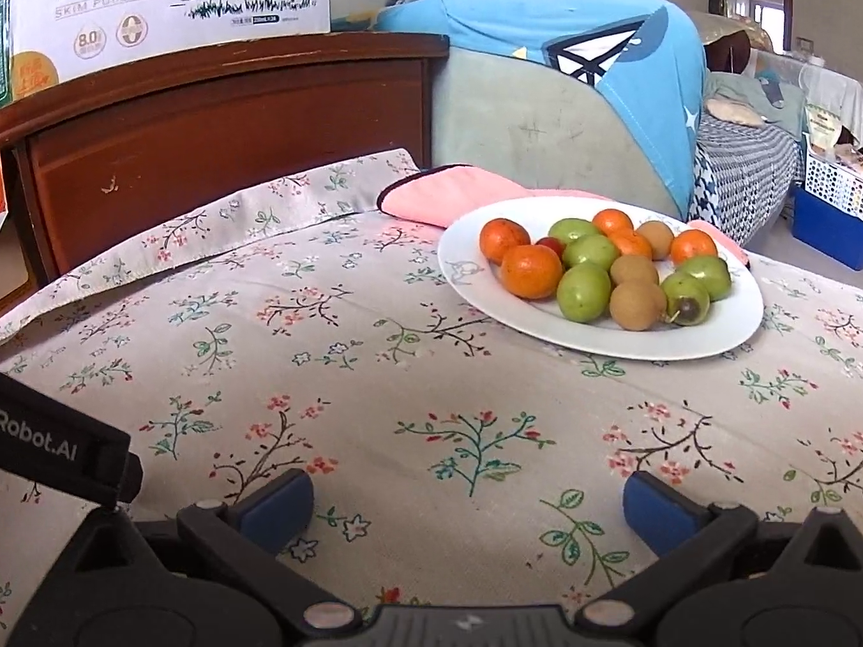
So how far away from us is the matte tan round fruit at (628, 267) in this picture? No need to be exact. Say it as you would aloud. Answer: Twenty-four centimetres
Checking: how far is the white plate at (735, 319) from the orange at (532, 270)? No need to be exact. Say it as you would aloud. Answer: Twelve centimetres
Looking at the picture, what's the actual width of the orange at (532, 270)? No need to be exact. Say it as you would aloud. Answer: Three centimetres
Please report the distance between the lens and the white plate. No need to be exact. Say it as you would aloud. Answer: Twenty-three centimetres
